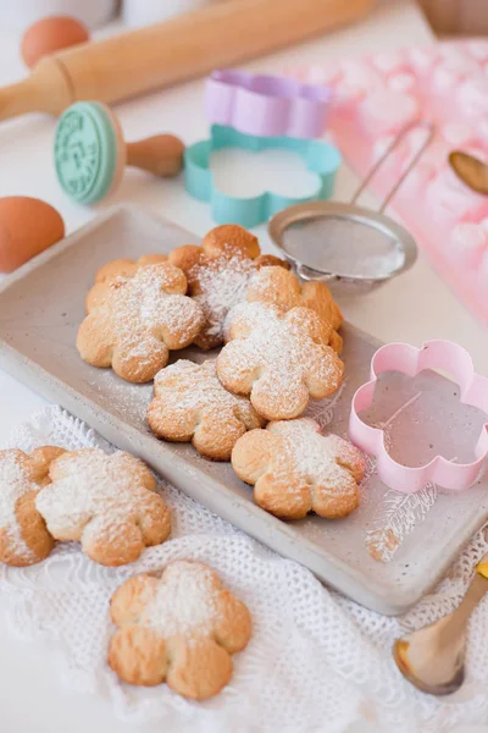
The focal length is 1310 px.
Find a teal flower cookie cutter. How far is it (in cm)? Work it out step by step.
Location: (269, 199)
Opposite edges: (184, 180), (338, 167)
Span in the image = sqrt((338 - 184)^2 + (180 - 167)^2) = 155 px
Real span ≈ 9.6 cm
Distance from the camera = focal length * real span / span in the image = 1310 * 9.6 / 155 = 81.1 cm
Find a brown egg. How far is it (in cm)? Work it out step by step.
Location: (51, 37)
Opposite edges: (21, 50), (82, 25)
Span in the image = sqrt((82 - 21)^2 + (50 - 25)^2) = 66 px
Real span ≈ 4.5 cm
Distance from the camera = focal length * real span / span in the image = 1310 * 4.5 / 66 = 89.3 cm
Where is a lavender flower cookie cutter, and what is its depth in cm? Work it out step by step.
Location: (266, 104)
Opposite edges: (205, 94), (327, 115)
Span in the image = sqrt((327 - 205)^2 + (115 - 94)^2) = 124 px
Real span ≈ 7.8 cm
Distance from the camera = focal length * real span / span in the image = 1310 * 7.8 / 124 = 82.4 cm
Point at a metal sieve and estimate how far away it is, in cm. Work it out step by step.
Location: (349, 233)
Opposite edges: (294, 266), (433, 133)
Span in the image = sqrt((433 - 294)^2 + (266 - 133)^2) = 192 px
Real span ≈ 11.0 cm
Distance from the camera = focal length * real span / span in the image = 1310 * 11.0 / 192 = 75.1 cm
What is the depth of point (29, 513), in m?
0.62
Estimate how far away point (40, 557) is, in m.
0.62
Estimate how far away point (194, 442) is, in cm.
65.0
